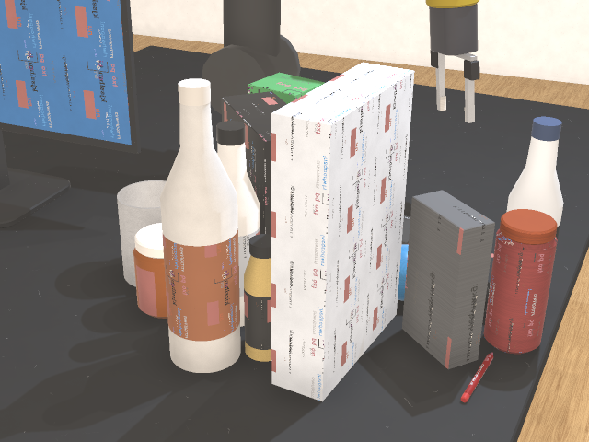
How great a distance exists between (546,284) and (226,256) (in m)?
0.335

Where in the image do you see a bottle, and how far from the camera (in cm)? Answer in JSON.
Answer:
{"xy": [259, 299], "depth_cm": 88.5}

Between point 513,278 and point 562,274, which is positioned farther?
point 562,274

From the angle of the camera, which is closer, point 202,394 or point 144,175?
point 202,394

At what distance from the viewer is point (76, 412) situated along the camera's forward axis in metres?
0.839

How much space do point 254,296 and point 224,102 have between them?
0.882 ft

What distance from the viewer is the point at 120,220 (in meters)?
1.034

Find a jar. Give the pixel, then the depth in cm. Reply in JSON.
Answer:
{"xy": [520, 280], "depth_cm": 88.9}

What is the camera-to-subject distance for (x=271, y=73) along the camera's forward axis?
1208mm

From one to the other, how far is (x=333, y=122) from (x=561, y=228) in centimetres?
59.3

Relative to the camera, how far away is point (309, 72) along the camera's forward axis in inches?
73.96

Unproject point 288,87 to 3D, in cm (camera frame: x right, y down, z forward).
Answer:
(-0.8, -16.9, 108.9)

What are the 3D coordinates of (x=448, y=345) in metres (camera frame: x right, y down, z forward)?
(0.161, 0.130, 0.898)

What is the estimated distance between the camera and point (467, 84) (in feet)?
3.628

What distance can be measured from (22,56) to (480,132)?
2.660 ft

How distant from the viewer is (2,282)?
1061 mm

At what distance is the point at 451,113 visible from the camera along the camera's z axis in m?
1.643

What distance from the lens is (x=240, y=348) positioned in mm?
932

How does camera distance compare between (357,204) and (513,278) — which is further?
(513,278)
